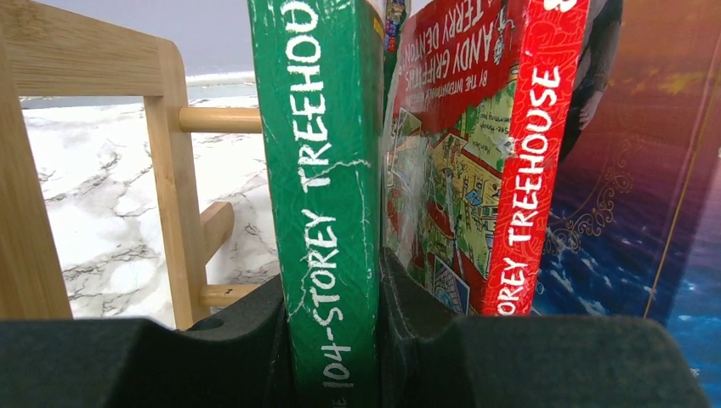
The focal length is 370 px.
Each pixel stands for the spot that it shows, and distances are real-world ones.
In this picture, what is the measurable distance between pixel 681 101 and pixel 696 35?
0.050 ft

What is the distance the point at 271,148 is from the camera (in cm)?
7.4

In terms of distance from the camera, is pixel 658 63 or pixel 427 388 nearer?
pixel 427 388

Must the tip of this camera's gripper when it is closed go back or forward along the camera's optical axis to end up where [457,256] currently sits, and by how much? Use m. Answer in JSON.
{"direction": "back", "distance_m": 0.022}

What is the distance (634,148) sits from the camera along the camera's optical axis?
0.341ft

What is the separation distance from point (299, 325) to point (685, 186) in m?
0.100

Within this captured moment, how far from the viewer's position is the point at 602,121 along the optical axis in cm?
11.6

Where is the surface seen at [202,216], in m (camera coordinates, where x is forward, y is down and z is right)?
(0.269, 0.006, -0.118)

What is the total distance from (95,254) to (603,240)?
351mm

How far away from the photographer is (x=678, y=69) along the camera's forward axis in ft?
0.300

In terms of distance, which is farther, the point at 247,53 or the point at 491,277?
the point at 247,53

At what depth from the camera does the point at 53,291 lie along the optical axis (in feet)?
0.395

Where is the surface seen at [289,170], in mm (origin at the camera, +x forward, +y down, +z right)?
(75, -8, -15)

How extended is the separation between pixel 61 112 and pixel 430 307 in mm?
441

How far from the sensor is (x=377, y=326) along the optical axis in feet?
0.289

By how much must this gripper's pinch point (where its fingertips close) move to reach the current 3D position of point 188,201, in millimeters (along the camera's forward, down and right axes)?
(76, -23, -100)

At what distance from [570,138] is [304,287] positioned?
10.9cm

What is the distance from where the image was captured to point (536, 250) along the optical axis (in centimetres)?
10.1

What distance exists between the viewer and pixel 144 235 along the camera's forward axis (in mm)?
310

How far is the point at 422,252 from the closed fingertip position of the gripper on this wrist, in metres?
0.039

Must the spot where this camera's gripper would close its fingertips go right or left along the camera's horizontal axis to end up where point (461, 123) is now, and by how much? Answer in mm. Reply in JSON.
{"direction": "right", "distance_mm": 40}

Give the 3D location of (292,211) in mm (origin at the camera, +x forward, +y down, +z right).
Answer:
(78, 1, -15)

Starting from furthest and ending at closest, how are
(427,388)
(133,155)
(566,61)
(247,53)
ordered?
(247,53)
(133,155)
(566,61)
(427,388)

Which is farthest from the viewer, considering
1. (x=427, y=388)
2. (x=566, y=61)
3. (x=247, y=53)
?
(x=247, y=53)

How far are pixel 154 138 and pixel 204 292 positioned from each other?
10.4cm

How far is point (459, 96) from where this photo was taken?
0.406 feet

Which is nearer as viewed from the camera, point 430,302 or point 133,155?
point 430,302
